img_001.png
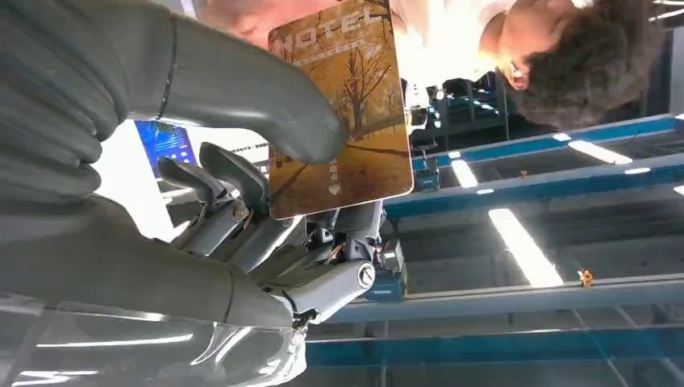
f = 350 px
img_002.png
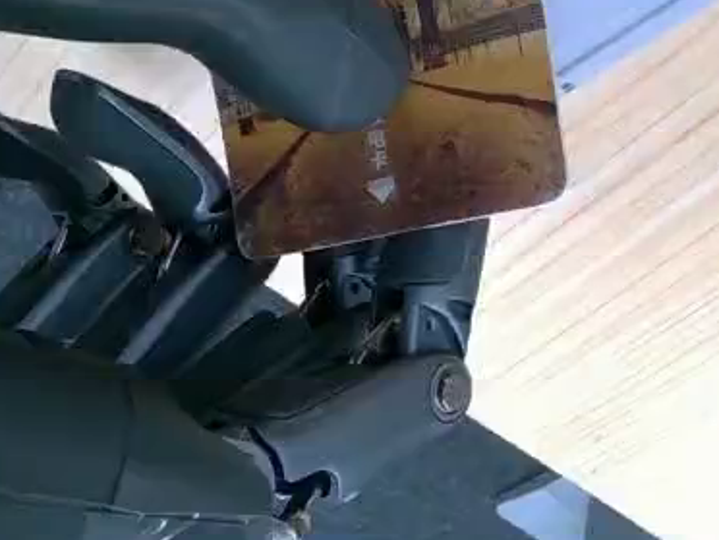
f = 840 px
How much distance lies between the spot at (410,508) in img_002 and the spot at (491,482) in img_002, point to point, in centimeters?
17.1 centimetres
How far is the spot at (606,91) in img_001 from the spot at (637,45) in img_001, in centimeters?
7.6 centimetres
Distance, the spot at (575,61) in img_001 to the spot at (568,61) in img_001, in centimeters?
1.1 centimetres
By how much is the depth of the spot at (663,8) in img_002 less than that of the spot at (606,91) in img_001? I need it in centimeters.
44.8 centimetres
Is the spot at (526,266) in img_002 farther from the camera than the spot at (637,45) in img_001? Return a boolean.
False
